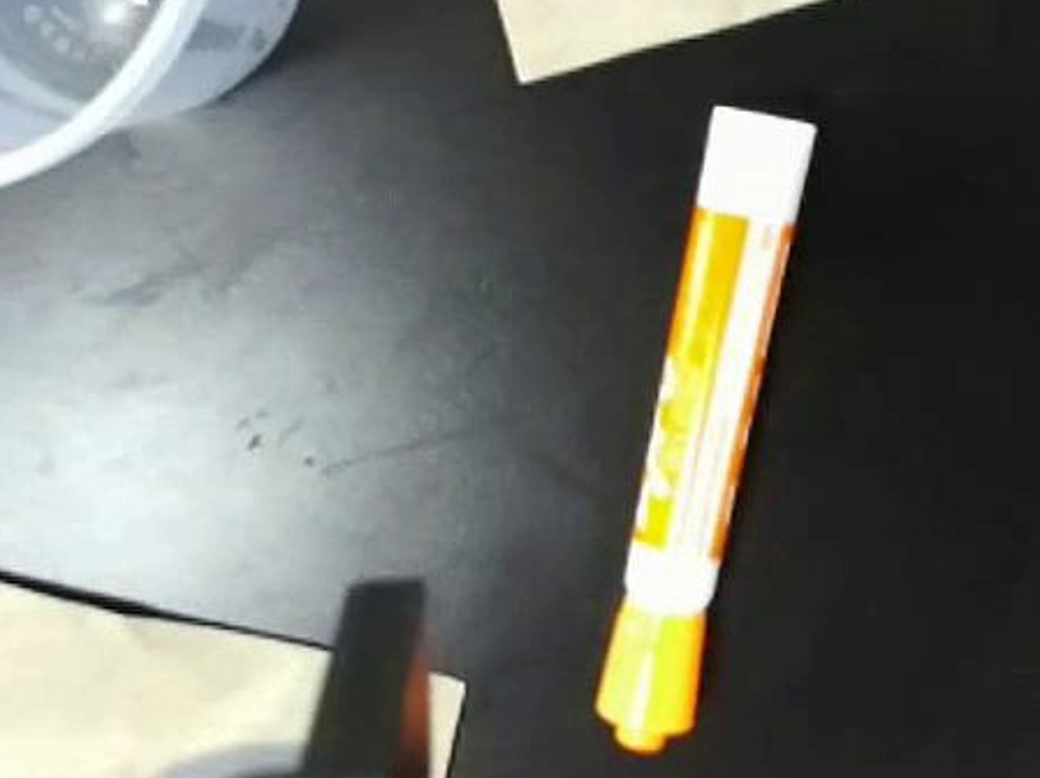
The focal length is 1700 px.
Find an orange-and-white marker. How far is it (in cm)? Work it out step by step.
Location: (760, 144)
Edge pixels: (633, 751), (765, 116)
Size in pixels = √((765 - 633)² + (751 - 116)²) = 649 px
Real size ≈ 12.2 cm
Depth = focal length · real size / size in pixels = 1700 · 12.2 / 649 = 32.0 cm
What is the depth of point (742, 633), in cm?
33.1
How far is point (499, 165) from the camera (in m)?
0.316
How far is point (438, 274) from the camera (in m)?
0.321
